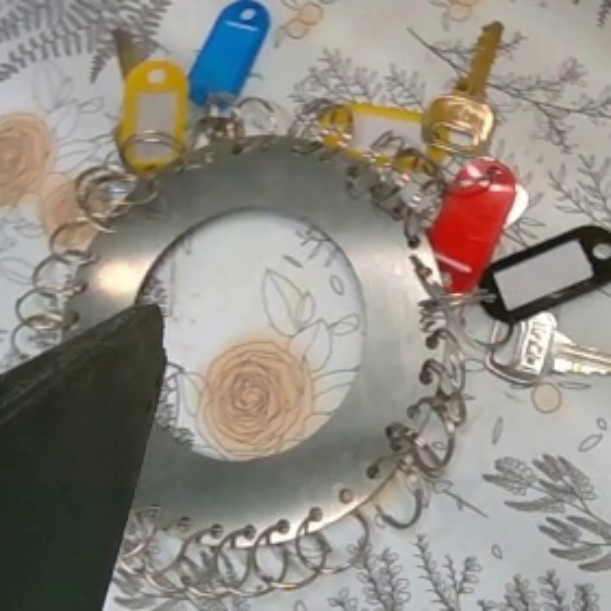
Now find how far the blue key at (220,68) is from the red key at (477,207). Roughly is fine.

11 cm

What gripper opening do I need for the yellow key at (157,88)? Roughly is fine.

2 cm

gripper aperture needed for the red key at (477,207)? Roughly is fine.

2 cm

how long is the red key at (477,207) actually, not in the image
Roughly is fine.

5 cm

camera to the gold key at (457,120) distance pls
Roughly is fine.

30 cm

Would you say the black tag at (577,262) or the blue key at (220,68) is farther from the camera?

The blue key

